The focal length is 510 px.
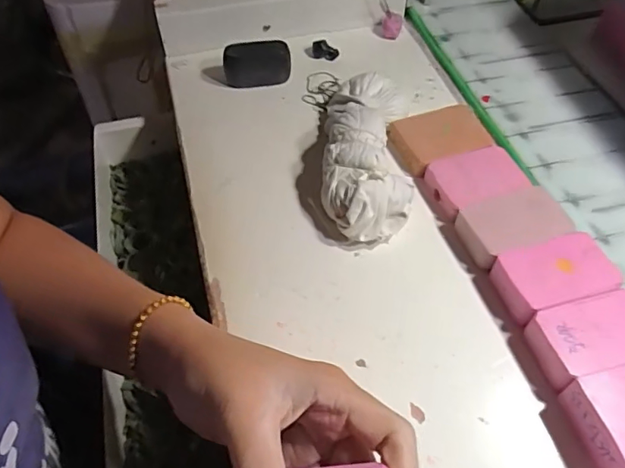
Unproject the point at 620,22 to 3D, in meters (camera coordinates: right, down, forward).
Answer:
(0.316, -0.218, 0.528)

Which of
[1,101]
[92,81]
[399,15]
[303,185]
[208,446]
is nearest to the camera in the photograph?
[208,446]

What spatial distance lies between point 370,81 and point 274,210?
0.153 m

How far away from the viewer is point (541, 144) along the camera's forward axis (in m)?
0.431

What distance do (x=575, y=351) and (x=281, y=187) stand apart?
0.236 metres

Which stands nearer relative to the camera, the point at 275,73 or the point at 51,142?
the point at 275,73

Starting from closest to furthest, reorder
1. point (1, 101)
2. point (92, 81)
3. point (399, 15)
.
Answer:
point (399, 15) < point (92, 81) < point (1, 101)

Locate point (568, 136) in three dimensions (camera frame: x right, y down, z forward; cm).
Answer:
(21.7, -8.3, 43.6)

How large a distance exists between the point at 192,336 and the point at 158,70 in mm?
529

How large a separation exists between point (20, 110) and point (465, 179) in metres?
1.284

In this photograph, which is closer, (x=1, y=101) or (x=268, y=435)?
(x=268, y=435)

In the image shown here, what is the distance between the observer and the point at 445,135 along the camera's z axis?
0.422 metres

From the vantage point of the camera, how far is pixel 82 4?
27.46 inches

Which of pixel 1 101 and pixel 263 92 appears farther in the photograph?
pixel 1 101

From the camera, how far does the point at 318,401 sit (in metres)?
0.235

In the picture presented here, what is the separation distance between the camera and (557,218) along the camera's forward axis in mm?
362

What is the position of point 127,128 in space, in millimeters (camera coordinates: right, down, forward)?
(-190, -108, 527)

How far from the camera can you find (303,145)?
0.442 m

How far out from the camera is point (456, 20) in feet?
1.742

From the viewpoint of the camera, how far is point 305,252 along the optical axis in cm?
37.5

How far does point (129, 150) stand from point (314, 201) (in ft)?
0.854

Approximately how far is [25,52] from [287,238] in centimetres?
157.1

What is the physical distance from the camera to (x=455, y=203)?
378 mm
